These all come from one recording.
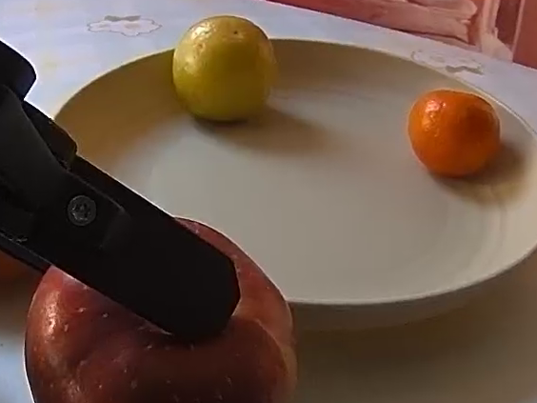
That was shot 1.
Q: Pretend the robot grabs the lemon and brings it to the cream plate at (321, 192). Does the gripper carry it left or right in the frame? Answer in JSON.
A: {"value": "right"}
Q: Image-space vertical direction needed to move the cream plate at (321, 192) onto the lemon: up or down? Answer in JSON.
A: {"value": "up"}
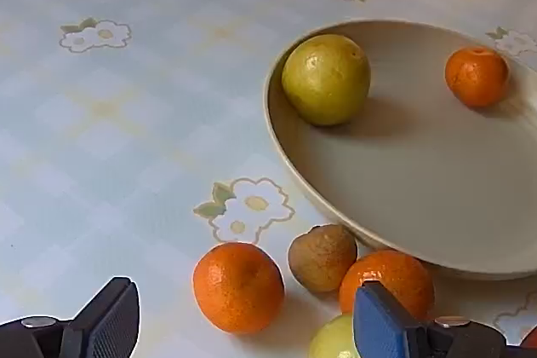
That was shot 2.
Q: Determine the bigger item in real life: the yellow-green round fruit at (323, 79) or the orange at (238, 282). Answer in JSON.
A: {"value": "yellow-green round fruit"}
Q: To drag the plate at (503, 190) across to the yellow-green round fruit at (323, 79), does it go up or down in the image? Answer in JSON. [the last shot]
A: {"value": "up"}
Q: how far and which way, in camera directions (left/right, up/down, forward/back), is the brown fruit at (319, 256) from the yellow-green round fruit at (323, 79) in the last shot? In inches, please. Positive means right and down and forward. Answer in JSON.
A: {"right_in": -0.4, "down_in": 3.1, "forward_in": -2.5}
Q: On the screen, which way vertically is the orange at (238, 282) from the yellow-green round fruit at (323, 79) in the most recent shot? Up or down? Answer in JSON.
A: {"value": "down"}
